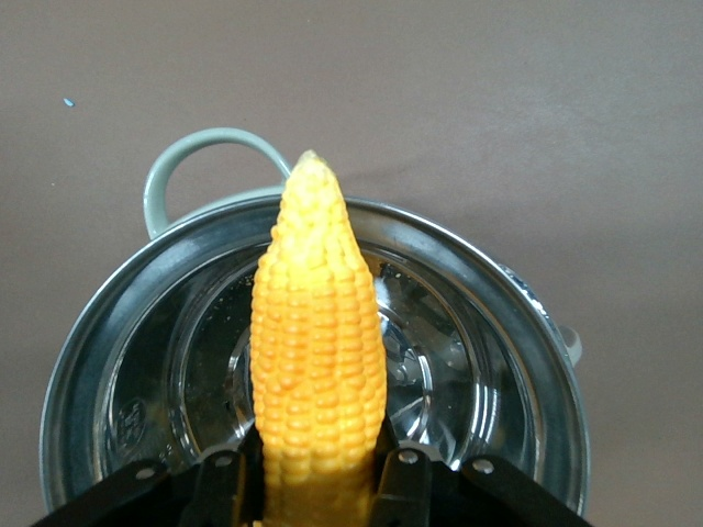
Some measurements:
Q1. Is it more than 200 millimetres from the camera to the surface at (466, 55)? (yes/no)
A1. Yes.

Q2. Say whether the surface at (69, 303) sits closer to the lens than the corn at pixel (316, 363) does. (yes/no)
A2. No.

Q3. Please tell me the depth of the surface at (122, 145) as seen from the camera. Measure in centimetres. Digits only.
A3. 29.3

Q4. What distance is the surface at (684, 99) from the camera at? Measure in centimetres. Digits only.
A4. 28.4

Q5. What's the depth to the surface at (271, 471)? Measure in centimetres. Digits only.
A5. 12.5

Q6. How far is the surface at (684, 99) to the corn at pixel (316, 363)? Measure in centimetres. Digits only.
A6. 31.5

